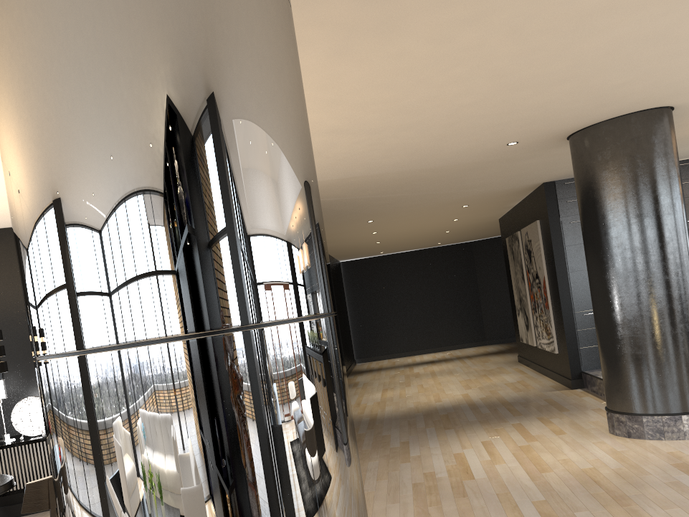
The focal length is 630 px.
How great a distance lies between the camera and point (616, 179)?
541 centimetres

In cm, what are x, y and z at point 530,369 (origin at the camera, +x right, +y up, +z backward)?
(317, -188, -1060)

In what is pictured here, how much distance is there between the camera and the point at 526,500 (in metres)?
4.20

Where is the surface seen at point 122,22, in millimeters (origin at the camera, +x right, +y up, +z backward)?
(-306, 323, -911)

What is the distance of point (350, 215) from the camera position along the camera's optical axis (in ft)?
28.6

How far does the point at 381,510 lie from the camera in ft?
14.6

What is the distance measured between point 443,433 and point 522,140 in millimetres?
3119

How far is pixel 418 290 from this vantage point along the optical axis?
16.6 meters

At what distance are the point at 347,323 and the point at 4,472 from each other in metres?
11.1

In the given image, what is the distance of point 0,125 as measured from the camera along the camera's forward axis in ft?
3.44

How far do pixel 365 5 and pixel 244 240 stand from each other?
211 centimetres

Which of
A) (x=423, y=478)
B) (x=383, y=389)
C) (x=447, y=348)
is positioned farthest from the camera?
(x=447, y=348)

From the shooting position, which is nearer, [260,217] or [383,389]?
[260,217]

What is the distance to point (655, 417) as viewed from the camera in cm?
521

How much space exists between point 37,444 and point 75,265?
208 inches

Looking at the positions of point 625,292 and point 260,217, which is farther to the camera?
point 625,292

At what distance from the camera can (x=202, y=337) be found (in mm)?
887

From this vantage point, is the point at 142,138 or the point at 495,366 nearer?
the point at 142,138

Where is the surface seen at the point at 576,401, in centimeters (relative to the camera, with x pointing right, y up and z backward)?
(273, -169, -732)

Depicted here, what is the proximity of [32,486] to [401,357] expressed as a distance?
44.4ft

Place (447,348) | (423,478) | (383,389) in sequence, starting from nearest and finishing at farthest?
1. (423,478)
2. (383,389)
3. (447,348)

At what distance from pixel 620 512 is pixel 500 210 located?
24.4 ft

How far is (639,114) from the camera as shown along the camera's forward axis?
17.5 ft
